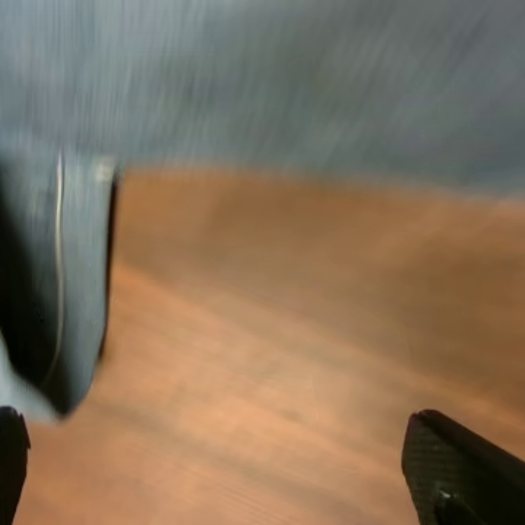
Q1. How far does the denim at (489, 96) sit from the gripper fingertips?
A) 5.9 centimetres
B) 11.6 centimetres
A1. B

